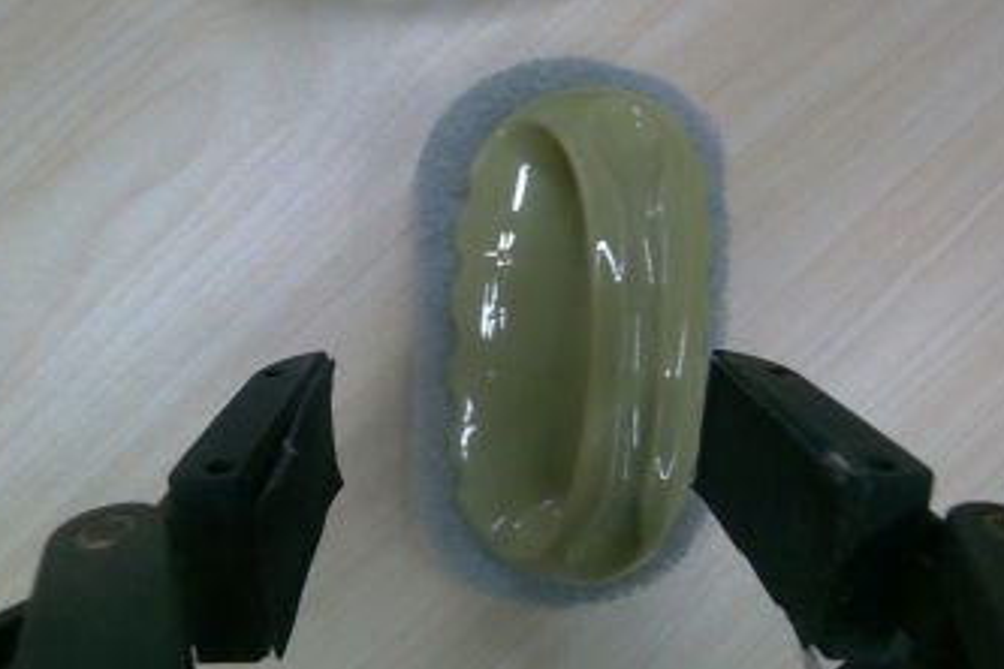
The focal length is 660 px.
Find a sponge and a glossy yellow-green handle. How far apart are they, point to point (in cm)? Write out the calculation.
Sponge: at (556, 577), depth ≈ 15.1 cm
Glossy yellow-green handle: at (580, 299), depth ≈ 13.9 cm
Difference across the image ≈ 6.3 cm
Depth difference = 15.1 - 13.9 = 1.2 cm
Distance = √(difference across the image² + depth difference²) = √(6.3² + 1.2²) = 6.4 cm
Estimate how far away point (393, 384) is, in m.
0.181
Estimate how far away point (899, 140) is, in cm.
19.4
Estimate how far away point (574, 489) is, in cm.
13.5
